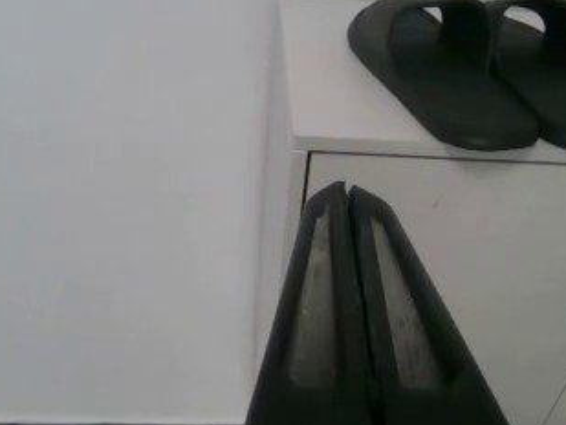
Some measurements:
Input: Between the spot at <458, 195> and the spot at <537, 310>, which is further from where the shot was taken?
Output: The spot at <537, 310>.
Input: how about the spot at <204, 24>, is it farther than 30 centimetres from the camera
Yes or no?
Output: Yes.
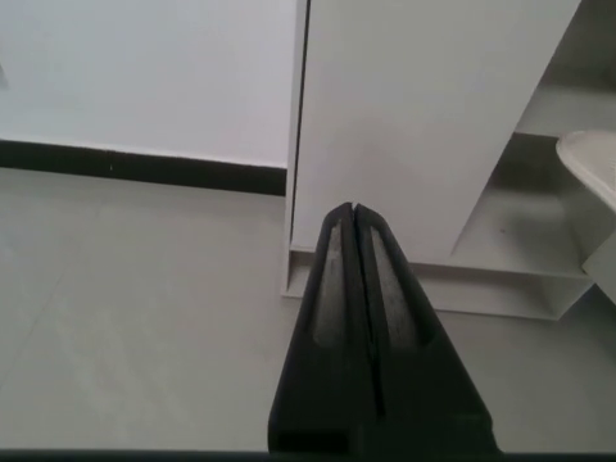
Input: Between the spot at <21, 318> and the cabinet at <424, 128>, which is further from where the shot was taken?
Output: The spot at <21, 318>.
Input: how about the spot at <239, 371>, is it farther than 150 centimetres from the camera
Yes or no?
Output: No.
